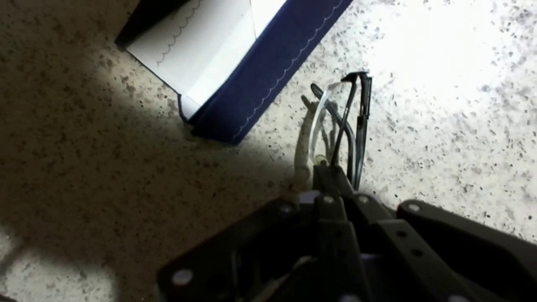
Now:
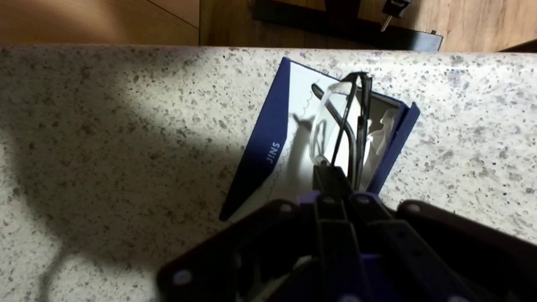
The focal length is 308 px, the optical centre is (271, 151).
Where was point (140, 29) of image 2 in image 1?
out of view
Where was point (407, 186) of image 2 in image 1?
[349, 54]
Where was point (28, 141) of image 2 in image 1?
out of view
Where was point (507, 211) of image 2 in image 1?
[456, 111]
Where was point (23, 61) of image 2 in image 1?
out of view
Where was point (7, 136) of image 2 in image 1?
out of view
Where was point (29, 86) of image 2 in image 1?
out of view
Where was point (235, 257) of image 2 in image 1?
on the gripper
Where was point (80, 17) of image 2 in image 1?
out of view
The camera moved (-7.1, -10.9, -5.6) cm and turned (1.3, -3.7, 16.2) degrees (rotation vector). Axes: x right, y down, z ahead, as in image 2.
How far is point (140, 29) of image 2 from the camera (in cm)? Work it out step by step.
In image 1: out of view, so can't triangulate
Estimated depth ≈ 80.1 cm
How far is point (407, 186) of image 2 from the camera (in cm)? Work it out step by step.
In image 1: (349, 54)
Lens distortion: small
Corrected for the turn = (349, 54) rotated by (-1.3, 3.7, -16.2) degrees = (340, 39)
Disparity in y = 39 - 186 = -147 px
Pixels from centre = 39 - 151 = -112 px
Depth = (focal length × move down - pixels from centre × move ahead) / disparity = (308 × (-10.9) - (-112) × (-5.6)) / (-147) = (-3357.2 - 627.2) / (-147) = -3984.4 / (-147) = 27.1 cm
